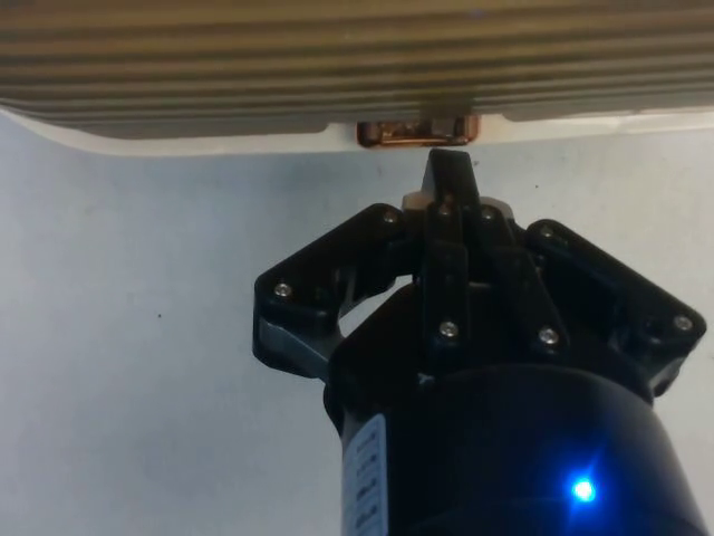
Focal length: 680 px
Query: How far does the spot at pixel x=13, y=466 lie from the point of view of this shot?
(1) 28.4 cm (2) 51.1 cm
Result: 2
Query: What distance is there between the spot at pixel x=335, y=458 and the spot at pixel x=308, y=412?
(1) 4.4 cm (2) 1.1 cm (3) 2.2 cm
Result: 1
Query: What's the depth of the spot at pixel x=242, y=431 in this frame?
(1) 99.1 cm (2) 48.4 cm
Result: 2
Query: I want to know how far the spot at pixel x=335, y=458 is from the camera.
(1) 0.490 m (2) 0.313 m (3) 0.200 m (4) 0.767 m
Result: 1
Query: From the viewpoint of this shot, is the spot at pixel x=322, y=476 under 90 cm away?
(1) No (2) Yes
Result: 2
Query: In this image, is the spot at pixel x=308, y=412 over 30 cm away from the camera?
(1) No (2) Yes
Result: 2
